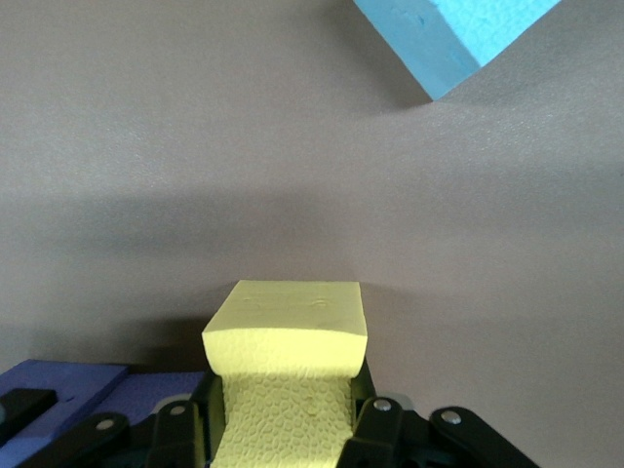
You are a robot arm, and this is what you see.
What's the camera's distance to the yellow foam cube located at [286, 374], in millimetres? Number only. 135
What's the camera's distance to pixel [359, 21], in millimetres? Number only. 169
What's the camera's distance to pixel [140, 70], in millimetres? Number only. 179
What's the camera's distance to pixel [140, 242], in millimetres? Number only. 193
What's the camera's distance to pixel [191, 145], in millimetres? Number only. 183
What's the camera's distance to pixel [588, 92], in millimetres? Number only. 168
